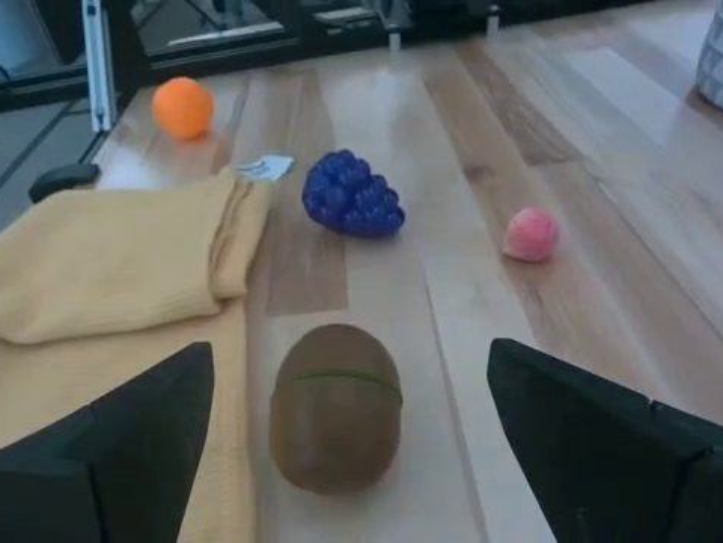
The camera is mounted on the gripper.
Prompt: Which is nearer the gripper, the small pink fruit or the brown kiwi?
Response: The brown kiwi.

